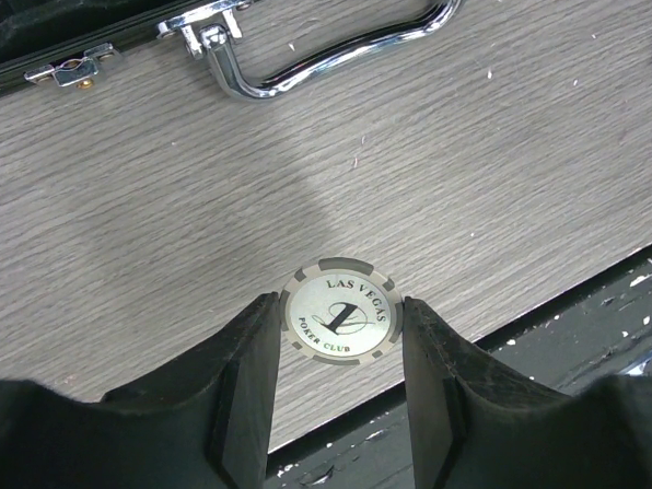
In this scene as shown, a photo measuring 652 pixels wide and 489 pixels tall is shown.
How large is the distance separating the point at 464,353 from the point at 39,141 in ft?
0.587

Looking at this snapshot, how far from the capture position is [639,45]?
0.237 meters

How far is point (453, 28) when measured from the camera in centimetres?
21.3

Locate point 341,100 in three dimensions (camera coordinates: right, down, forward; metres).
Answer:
(0.007, -0.064, 0.210)

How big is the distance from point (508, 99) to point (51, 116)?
0.201 meters

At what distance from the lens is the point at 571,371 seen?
0.900 feet

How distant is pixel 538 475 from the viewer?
0.146ft

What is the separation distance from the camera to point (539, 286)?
256mm

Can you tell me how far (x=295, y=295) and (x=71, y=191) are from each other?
0.112m

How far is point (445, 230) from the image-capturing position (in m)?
0.236

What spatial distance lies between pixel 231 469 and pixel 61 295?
6.14 inches

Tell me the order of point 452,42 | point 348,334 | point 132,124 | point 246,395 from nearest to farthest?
1. point 246,395
2. point 348,334
3. point 132,124
4. point 452,42

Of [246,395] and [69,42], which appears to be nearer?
[246,395]

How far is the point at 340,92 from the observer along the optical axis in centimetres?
20.9

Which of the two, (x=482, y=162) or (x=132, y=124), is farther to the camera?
(x=482, y=162)

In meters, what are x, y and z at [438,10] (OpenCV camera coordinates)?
(0.048, -0.100, 0.200)

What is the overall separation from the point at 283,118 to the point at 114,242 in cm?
8.9

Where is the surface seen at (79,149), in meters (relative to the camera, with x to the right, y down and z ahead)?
(-0.098, -0.038, 0.191)

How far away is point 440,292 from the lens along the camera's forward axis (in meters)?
0.243

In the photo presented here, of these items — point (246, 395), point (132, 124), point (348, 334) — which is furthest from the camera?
point (132, 124)

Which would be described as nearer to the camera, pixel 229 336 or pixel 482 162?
pixel 229 336

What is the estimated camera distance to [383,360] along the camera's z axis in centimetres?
24.4

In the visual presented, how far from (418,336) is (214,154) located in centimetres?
13.4
